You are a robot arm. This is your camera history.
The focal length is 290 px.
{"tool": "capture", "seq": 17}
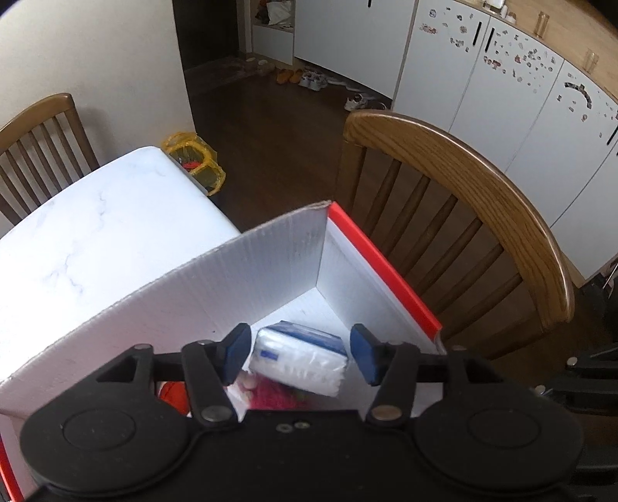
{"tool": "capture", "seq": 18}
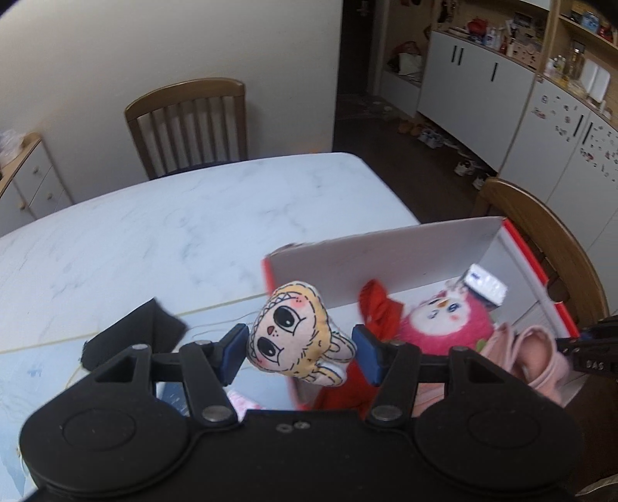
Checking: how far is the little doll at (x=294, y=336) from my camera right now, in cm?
12.8 centimeters

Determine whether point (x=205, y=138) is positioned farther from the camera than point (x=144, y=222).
Yes

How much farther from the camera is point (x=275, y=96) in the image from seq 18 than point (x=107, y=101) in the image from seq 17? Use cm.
31.6 centimeters

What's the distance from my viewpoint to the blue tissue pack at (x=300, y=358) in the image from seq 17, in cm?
14.4 centimeters

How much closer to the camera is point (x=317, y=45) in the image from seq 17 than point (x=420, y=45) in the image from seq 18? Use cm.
27.4 centimeters

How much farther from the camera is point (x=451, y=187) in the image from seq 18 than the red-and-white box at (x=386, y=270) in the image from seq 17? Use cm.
160.1 centimeters

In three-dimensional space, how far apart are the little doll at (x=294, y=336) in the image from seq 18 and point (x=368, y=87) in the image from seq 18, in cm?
314.2 centimeters

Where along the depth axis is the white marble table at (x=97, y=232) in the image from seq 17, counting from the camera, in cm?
27.5 centimeters

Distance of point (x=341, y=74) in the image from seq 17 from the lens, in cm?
170.3 centimeters

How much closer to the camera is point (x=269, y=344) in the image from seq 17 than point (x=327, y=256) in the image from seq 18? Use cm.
11.1 centimeters

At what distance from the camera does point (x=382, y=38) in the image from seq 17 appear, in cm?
127.1 centimeters

